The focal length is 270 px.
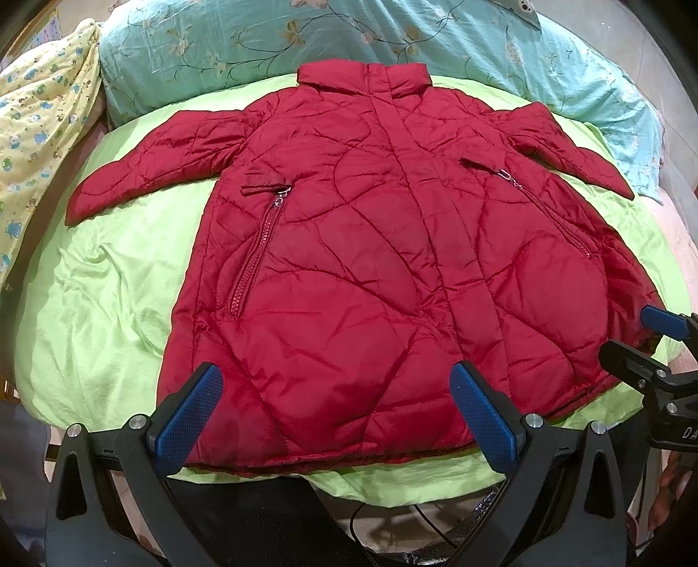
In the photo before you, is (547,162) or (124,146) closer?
(547,162)

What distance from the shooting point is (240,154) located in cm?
33.1

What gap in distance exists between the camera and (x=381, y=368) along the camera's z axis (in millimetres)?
182

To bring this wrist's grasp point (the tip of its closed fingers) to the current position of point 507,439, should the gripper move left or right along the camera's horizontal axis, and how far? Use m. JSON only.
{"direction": "right", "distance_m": 0.051}

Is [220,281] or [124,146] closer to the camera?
[220,281]

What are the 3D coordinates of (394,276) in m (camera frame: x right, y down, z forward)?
(0.050, -0.007, 0.228)

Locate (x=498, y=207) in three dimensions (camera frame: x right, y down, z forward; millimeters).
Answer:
(183, -88, 255)

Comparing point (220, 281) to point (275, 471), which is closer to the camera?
point (275, 471)

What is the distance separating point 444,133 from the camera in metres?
0.349

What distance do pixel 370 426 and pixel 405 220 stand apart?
190mm

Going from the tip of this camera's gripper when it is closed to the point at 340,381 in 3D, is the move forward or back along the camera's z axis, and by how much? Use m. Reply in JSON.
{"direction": "forward", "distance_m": 0.042}

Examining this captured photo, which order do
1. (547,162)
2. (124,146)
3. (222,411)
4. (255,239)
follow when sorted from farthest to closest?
1. (124,146)
2. (547,162)
3. (255,239)
4. (222,411)

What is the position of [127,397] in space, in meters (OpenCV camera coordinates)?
(-0.192, 0.103, 0.176)

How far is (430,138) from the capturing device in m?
0.352

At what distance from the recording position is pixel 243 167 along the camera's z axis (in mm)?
301

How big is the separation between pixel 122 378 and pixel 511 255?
39.3 cm

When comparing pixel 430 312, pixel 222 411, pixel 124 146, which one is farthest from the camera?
pixel 124 146

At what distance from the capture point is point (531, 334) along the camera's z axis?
0.180 m

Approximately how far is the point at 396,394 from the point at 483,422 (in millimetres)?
108

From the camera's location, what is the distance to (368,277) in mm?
226

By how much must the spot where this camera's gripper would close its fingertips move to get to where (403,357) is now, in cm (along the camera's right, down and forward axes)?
(5.0, 1.8, 5.9)

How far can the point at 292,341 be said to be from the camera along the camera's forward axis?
188mm

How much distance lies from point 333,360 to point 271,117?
37.0cm

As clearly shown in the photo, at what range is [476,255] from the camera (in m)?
0.233

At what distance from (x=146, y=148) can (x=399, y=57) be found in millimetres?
566

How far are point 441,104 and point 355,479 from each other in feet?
1.874

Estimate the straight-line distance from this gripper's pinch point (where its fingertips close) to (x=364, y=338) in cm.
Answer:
6.5
